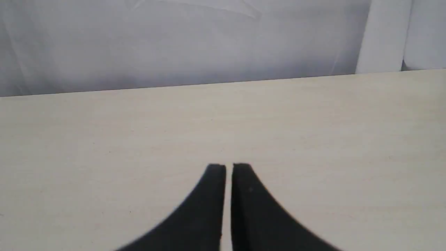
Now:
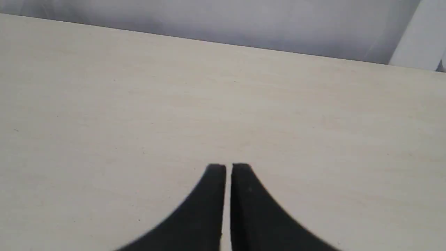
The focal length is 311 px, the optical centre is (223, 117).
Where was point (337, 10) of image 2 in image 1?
[296, 34]
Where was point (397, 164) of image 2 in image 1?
[381, 169]
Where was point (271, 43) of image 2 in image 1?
[242, 75]
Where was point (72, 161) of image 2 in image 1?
[62, 235]
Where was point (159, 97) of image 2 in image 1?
[142, 150]
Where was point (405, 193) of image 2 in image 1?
[395, 196]
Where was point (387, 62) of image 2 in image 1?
[354, 72]
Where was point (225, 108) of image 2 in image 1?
[207, 148]
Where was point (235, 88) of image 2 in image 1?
[214, 126]
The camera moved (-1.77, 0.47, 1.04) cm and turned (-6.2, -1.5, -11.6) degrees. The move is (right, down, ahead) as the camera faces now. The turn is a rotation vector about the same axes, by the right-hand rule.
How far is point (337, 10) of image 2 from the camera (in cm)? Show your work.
Match in image 1: (296, 34)
Lens distortion: small
Corrected for the turn = (296, 34) rotated by (6.2, 1.5, 11.6) degrees = (327, 14)
Shift in x = 327 - 337 = -10 px
Pixels from centre = 327 - 223 = 104 px
Depth = (focal length · move right - pixels from centre · move ahead) / shift = (311 · (-1.77) - 104 · 1.04) / (-10) = (-550.47 - 108.16) / (-10) = -658.63 / (-10) = 65.9 cm
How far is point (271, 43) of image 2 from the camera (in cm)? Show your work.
Match in image 1: (242, 75)
Lens distortion: small
Corrected for the turn = (242, 75) rotated by (6.2, 1.5, 11.6) degrees = (262, 46)
Shift in x = 262 - 271 = -9 px, too small to triangulate
Depth ≈ 70.5 cm
